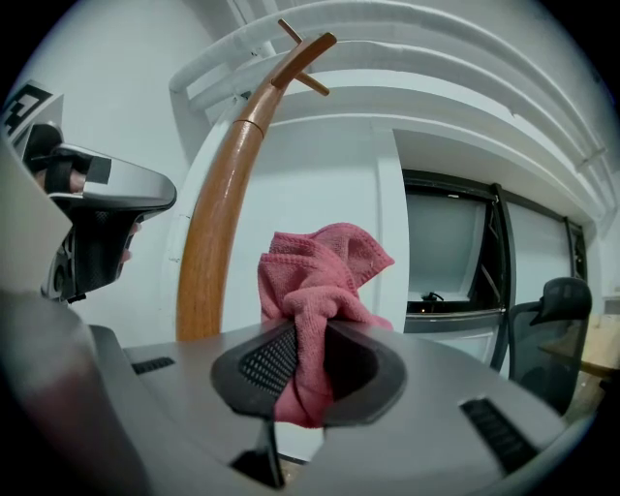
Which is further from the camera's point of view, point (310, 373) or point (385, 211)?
point (385, 211)

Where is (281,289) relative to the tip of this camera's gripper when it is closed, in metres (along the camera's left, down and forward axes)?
(0.017, -0.020, 0.003)

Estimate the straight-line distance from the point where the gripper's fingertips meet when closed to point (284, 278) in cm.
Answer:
3.2

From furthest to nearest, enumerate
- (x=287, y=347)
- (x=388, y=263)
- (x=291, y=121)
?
1. (x=291, y=121)
2. (x=388, y=263)
3. (x=287, y=347)

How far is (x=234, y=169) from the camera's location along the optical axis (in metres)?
0.08

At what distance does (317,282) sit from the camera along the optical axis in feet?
0.32

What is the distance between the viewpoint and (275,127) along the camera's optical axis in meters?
0.68

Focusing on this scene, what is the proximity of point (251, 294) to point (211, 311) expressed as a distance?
502 mm

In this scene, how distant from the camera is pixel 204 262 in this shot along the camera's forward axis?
7.2cm

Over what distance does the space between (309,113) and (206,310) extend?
3.154 feet

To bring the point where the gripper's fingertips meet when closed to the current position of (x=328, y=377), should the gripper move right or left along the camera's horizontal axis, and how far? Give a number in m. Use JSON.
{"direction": "right", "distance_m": 0.020}

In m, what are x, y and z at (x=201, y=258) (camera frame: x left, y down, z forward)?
(0.063, 0.006, 0.072)

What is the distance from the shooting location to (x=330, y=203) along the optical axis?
1.701 ft

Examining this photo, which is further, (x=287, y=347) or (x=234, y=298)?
(x=234, y=298)

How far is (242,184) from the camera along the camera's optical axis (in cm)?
9.1

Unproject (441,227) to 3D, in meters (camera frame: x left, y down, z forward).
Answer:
(-0.798, -0.122, 0.716)

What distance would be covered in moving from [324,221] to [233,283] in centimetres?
43.7

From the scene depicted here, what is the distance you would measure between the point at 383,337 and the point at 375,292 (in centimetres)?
39.2

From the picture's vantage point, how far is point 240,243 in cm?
57.5

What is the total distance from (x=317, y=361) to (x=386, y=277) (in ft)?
1.29

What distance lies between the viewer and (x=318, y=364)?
8.4 centimetres

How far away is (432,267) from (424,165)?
64.3cm

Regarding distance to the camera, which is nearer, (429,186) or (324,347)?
(324,347)

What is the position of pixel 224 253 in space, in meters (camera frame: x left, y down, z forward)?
(0.054, 0.004, 0.082)

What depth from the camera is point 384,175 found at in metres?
0.47

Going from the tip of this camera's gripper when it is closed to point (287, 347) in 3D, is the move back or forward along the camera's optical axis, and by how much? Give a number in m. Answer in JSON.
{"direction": "back", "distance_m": 0.027}

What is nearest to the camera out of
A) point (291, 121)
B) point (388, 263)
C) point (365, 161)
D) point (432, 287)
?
point (388, 263)
